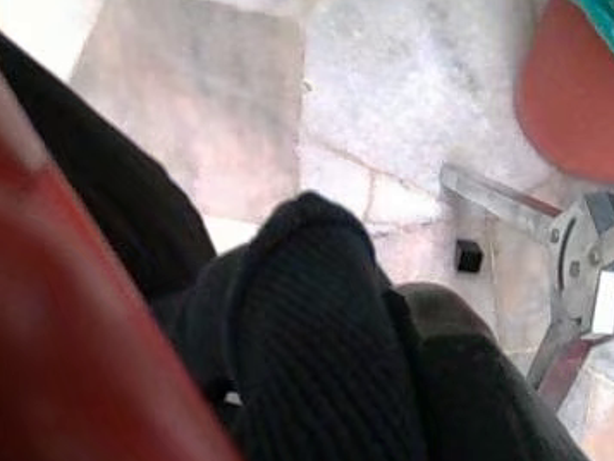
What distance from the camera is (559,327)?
0.416m

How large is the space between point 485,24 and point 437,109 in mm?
110

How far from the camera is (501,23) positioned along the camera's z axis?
2.482 ft

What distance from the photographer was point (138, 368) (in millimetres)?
66

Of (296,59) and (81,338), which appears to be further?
(296,59)

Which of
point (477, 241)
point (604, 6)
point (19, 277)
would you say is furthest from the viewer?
point (477, 241)

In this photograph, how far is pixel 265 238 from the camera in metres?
0.076

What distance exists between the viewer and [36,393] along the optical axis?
60 mm

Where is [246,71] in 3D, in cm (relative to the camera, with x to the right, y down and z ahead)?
(-6.3, -16.3, 73.3)

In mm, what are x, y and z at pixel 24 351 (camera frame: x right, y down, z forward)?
(-25, 11, 59)

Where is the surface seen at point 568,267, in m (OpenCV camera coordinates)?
(0.150, 0.022, 0.408)

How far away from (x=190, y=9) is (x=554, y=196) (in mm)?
423

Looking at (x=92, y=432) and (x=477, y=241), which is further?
(x=477, y=241)

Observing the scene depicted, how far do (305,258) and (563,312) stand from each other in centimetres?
37.3

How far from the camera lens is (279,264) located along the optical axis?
6.9cm

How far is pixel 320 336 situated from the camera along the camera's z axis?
0.064m

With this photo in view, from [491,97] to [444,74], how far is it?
0.052 meters

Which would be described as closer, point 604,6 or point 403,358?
point 403,358

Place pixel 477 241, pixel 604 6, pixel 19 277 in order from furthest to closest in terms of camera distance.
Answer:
pixel 477 241
pixel 604 6
pixel 19 277

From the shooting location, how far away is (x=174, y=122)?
71.5 cm

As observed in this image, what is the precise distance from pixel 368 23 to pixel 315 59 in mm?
70

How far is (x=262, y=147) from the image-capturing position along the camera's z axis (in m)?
0.708
